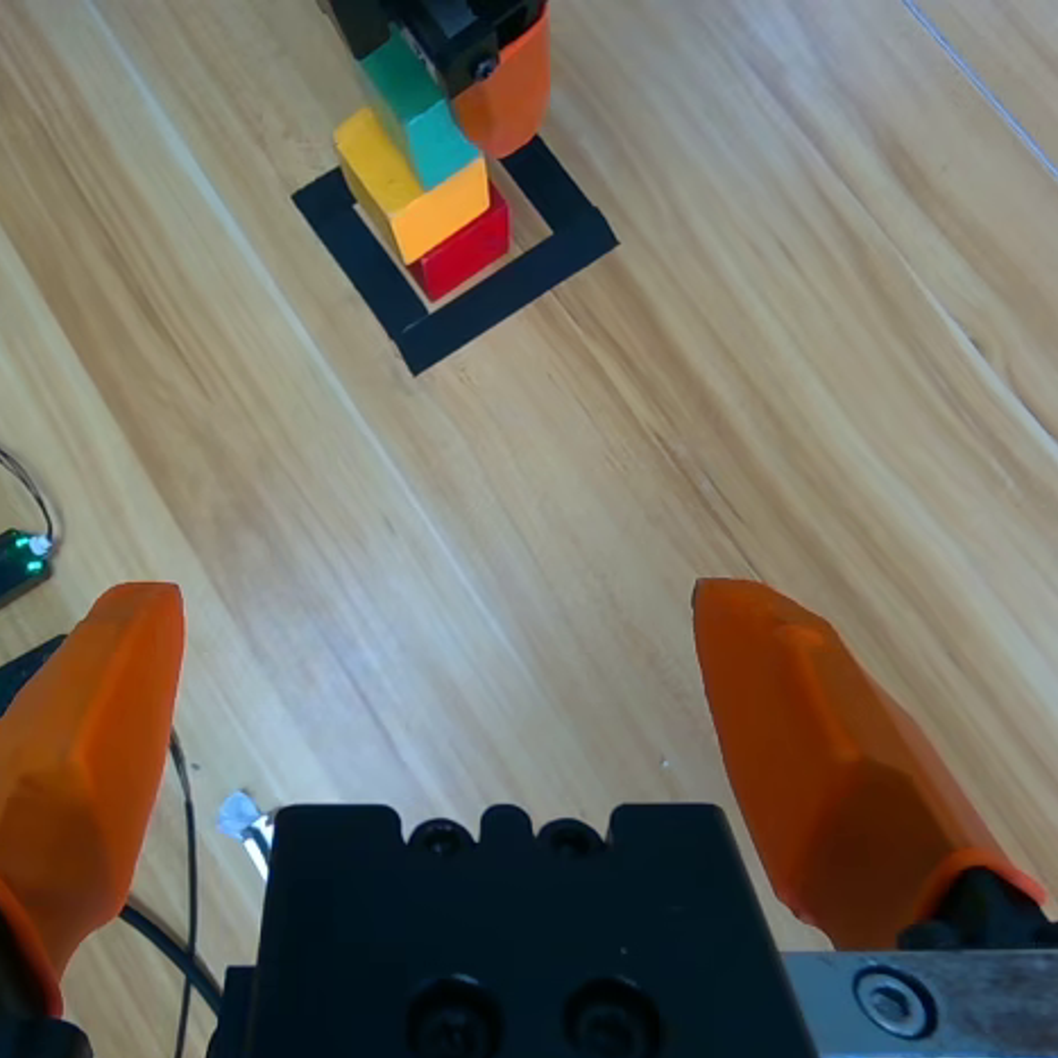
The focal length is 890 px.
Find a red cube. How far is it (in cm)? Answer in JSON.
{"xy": [483, 239], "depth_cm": 35.4}
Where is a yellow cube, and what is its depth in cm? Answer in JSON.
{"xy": [413, 216], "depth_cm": 31.4}
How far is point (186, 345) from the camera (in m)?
0.390
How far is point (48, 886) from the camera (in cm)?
9.3
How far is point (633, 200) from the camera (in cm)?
37.1
